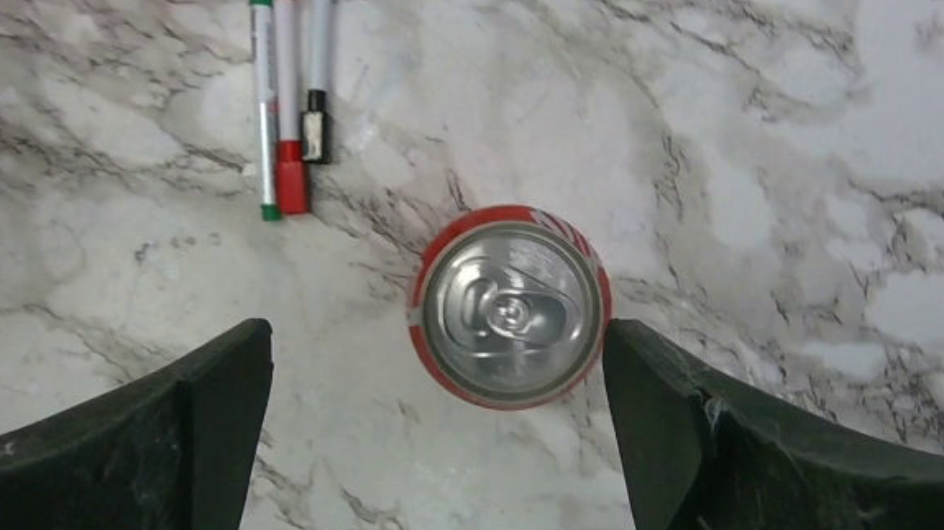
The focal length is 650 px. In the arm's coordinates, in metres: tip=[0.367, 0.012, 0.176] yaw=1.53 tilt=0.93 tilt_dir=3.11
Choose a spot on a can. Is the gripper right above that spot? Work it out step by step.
Can: pixel (513, 306)
Going straight down, the gripper lands at: (444, 318)
Offset right in the picture ≈ 0.021 m
Offset up in the picture ≈ 0.004 m
Picture right, in the arm's axes = (cos(yaw), sin(yaw)) = (cos(1.53), sin(1.53)) = (0.041, 0.999)
Picture up, in the arm's axes = (-sin(yaw), cos(yaw)) = (-0.999, 0.041)
Move = offset right × picture right + offset up × picture up = 0.021 × (0.041, 0.999) + 0.004 × (-0.999, 0.041) = (-0.003, 0.021) m
Goal = tip + move = (0.367, 0.012) + (-0.003, 0.021) = (0.364, 0.033) m
Distance to move = √((-0.003)² + 0.021²) = 0.021 m
Lined up (within 0.02 m)? 0.021 ≥ 0.02, so no
